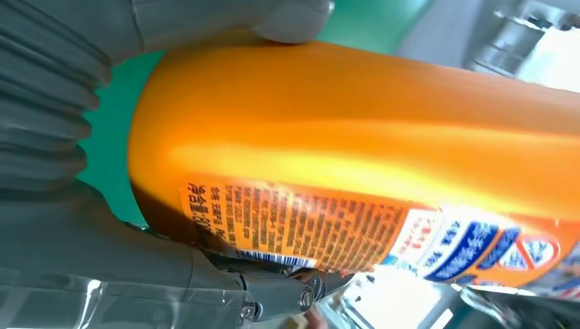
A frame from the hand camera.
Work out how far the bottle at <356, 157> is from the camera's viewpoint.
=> 7.4 centimetres.
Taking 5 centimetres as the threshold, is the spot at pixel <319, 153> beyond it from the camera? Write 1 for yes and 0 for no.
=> 1
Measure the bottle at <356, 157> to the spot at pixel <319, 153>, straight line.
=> 0.9 centimetres.
